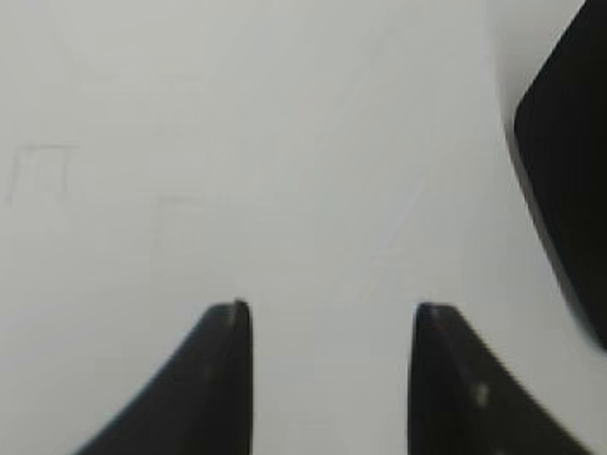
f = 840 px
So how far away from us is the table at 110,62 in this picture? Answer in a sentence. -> The table at 110,62 appears at a camera distance of 49.5 cm.
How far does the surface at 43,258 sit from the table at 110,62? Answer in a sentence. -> Measured in 3D, the distance from the table at 110,62 to the surface at 43,258 is 14.1 cm.
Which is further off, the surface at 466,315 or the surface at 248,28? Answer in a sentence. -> As for the surface at 466,315 and the surface at 248,28, the farther away is the surface at 248,28.
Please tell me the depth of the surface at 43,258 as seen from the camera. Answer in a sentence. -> The surface at 43,258 is at a depth of 41.0 cm.
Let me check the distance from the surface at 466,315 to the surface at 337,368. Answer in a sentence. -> The straight-line distance between the surface at 466,315 and the surface at 337,368 is 7.1 cm.
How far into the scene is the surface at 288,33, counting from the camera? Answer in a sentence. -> The distance between the camera and the surface at 288,33 comes out to 52.5 cm.
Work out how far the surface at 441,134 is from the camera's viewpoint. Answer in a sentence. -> The photo places the surface at 441,134 at a depth of 48.0 cm.
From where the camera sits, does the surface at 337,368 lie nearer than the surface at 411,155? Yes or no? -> yes
